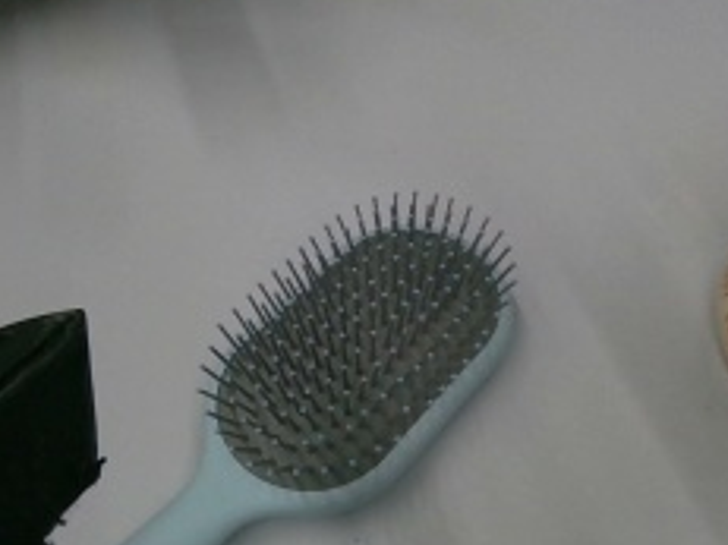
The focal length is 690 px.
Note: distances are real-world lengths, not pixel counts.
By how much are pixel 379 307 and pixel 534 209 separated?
0.312 ft

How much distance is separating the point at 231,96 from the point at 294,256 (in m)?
0.099

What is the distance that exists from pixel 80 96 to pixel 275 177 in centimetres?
11.2

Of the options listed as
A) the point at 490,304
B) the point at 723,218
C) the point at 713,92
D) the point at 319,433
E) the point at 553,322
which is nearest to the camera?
the point at 319,433

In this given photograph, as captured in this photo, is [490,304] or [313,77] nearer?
[490,304]

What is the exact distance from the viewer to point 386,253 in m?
0.231

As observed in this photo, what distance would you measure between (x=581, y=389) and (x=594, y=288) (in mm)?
43

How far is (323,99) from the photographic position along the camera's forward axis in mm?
321

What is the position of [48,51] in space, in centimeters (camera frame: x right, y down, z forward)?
(-15.9, -11.2, 34.5)

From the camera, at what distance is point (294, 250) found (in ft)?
0.897

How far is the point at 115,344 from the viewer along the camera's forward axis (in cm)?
25.1

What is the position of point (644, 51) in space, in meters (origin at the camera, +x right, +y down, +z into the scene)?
(0.137, -0.108, 0.335)

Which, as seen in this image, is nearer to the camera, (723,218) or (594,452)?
(594,452)

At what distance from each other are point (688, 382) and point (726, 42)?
19.4cm

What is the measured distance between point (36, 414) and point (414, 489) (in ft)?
0.540

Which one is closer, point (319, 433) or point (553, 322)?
point (319, 433)

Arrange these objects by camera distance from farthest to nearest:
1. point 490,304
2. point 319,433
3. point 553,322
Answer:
point 553,322, point 490,304, point 319,433

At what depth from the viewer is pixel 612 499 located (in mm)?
215

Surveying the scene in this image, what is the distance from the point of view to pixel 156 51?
13.51 inches

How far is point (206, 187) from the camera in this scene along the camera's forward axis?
29.2 cm

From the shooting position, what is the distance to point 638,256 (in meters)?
0.267

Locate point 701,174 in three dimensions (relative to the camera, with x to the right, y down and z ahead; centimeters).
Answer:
(14.3, -4.1, 29.0)

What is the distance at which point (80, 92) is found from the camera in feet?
1.075
